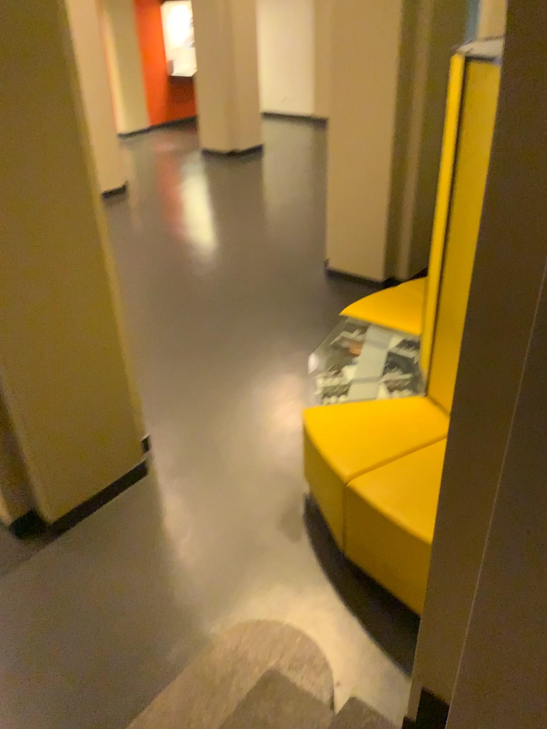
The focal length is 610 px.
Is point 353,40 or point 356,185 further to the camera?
point 356,185

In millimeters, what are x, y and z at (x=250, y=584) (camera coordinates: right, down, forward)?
(-92, 971, 2598)

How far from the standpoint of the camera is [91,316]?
8.64ft

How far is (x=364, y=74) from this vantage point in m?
4.22

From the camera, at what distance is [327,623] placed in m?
2.41

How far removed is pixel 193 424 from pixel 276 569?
1181mm

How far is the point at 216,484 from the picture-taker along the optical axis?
314cm

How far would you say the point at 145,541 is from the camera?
282 cm

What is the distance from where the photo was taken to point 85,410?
275cm

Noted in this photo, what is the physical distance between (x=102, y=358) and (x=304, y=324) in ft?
7.04

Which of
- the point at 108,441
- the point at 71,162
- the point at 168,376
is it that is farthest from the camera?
the point at 168,376

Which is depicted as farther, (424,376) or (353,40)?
(353,40)

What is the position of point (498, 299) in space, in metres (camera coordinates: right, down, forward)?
(0.34, -0.09, 0.91)

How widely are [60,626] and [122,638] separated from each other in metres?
0.27

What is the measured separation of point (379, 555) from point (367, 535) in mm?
84

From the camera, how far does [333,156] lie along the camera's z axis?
4.63m

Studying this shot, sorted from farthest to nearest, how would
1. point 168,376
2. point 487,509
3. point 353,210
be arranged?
point 353,210, point 168,376, point 487,509

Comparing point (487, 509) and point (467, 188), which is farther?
point (467, 188)

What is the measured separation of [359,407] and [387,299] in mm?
1270

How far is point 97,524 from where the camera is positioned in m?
2.92

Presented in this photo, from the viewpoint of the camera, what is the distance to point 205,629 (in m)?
2.41

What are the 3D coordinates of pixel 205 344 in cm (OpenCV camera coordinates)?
(-49, -9, 441)

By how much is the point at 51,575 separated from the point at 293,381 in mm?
1870
